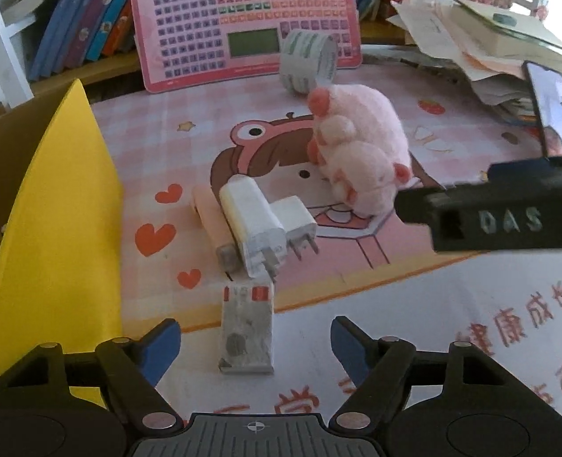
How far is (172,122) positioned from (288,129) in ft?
0.44

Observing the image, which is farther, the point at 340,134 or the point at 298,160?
the point at 298,160

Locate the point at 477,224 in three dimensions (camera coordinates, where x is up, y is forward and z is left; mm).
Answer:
(2, 91, -62)

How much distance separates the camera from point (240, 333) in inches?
7.05

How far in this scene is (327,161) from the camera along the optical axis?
24.7cm

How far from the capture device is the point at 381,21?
1.639ft

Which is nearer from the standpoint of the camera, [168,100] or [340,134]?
[340,134]

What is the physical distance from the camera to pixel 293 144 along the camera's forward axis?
31.9cm

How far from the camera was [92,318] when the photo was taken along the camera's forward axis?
0.502 feet

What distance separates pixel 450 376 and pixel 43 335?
0.14 m

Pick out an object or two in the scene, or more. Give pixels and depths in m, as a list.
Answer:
- pink cartoon-printed worktop mat [390, 292]: 0.213 m
- small packet [246, 330]: 0.181 m

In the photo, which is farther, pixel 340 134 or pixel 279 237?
pixel 340 134

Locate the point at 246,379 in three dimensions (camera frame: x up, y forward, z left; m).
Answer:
(-0.087, 0.177, 0.019)

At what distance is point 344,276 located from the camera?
8.73 inches

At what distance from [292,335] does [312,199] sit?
117 millimetres

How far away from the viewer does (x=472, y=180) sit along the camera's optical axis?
287mm

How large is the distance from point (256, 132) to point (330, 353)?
0.770 feet

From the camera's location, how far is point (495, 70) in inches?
11.88
